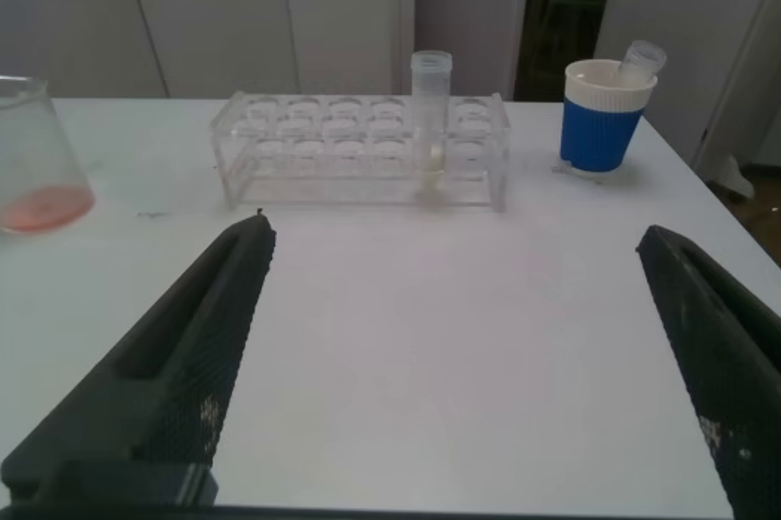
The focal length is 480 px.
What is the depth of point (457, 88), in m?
1.28
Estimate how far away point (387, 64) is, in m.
1.09
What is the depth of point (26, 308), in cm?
32.6
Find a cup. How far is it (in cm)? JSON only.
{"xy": [606, 98], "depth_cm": 40.3}
